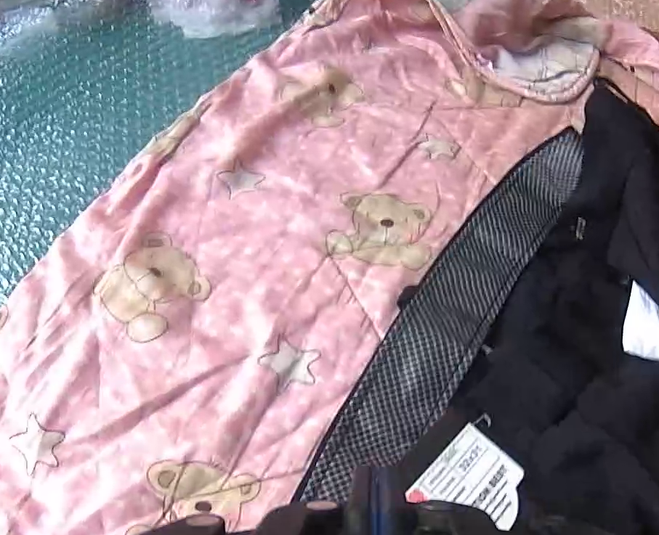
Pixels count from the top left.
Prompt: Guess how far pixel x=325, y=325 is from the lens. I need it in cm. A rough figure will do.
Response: 26 centimeters, roughly.

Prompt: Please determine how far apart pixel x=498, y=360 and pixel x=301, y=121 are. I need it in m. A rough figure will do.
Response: Around 0.20 meters, point to point.

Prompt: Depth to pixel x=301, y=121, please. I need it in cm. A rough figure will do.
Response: Looks like 35 centimeters.

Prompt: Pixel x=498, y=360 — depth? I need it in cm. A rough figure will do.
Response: I'd say 25 centimeters.

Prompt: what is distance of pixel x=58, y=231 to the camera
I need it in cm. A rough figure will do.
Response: I'd estimate 30 centimeters.

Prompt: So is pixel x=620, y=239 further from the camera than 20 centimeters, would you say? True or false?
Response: True.

